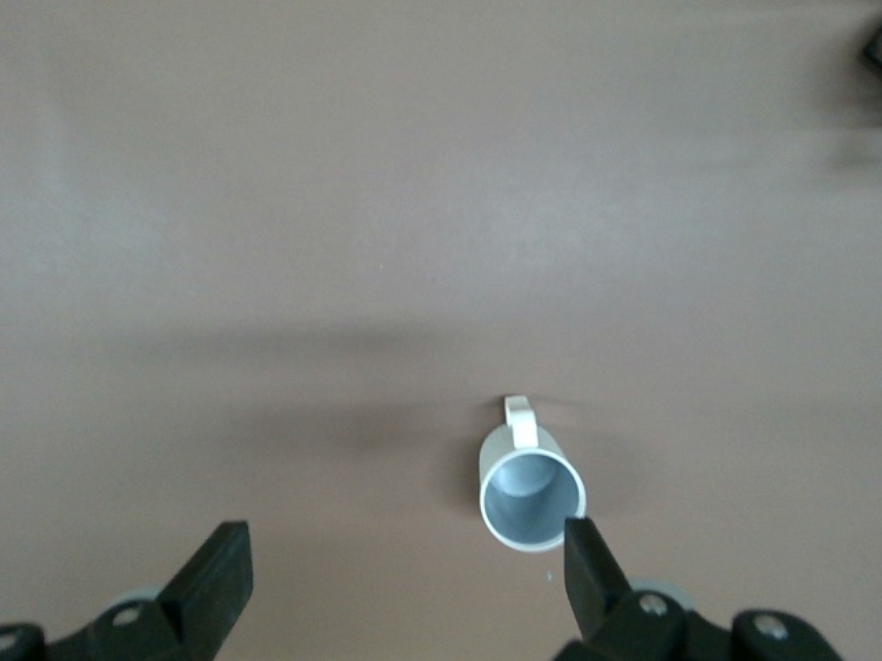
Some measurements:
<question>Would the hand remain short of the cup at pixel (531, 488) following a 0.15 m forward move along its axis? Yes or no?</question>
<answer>yes</answer>
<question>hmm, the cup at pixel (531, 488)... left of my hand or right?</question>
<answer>right</answer>
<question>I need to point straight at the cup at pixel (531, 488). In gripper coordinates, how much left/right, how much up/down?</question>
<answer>right 0.095 m and down 0.124 m</answer>
